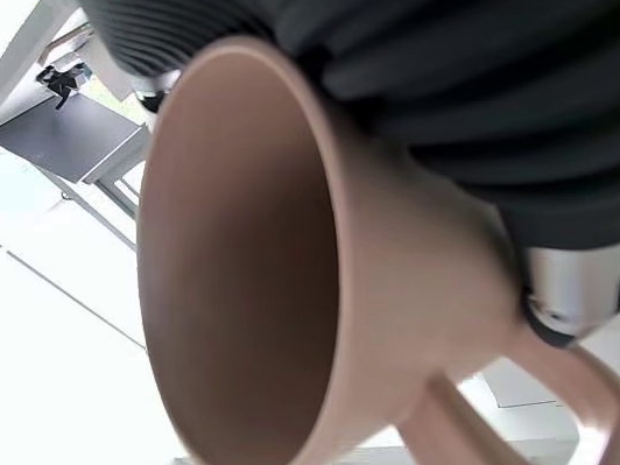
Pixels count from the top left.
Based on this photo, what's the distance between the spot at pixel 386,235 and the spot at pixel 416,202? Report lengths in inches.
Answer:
0.4 in
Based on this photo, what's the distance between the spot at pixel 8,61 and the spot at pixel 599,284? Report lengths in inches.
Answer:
40.1 in
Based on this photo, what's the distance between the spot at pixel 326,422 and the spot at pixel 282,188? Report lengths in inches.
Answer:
3.1 in
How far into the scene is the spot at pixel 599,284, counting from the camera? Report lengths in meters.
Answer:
0.072 m
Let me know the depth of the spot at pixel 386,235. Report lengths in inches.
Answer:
2.4 in
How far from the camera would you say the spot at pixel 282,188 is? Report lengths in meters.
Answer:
0.123 m
